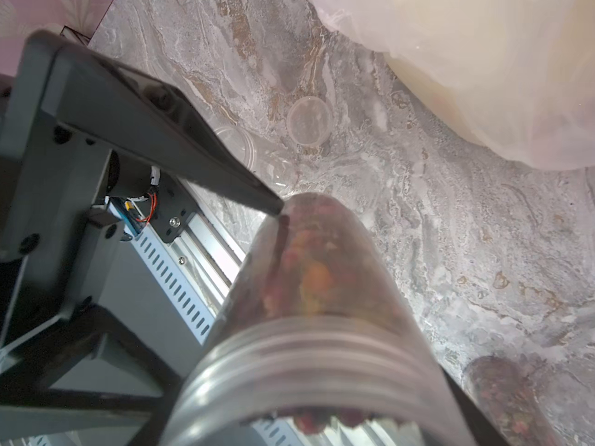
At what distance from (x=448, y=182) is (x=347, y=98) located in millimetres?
143

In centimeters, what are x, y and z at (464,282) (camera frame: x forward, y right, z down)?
(30.8, 16.9, 5.6)

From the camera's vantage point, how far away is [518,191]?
11.34 inches

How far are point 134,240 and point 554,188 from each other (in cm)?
52.4

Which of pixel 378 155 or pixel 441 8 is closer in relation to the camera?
pixel 441 8

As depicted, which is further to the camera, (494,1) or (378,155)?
(378,155)

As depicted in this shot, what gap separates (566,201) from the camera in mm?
274

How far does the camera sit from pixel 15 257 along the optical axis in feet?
0.372

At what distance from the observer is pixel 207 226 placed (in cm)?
42.8

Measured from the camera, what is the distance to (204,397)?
6.8 centimetres

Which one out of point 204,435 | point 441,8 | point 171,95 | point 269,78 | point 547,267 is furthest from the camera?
point 269,78

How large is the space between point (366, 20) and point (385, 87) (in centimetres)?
20.0

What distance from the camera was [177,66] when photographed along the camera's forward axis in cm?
44.5

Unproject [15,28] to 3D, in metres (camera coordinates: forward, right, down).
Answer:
(0.500, -0.448, -0.290)

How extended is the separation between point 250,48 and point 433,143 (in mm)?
259

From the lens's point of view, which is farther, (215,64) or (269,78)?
(215,64)

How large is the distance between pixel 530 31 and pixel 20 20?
0.699 metres

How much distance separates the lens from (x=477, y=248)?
30.3 centimetres

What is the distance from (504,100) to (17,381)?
20.7cm

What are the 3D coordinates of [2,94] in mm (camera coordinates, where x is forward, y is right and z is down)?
(96, -89, -37)

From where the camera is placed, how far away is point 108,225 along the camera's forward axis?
153mm

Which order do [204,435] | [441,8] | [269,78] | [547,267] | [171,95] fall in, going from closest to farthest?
[204,435] < [441,8] < [171,95] < [547,267] < [269,78]

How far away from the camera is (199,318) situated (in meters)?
0.431
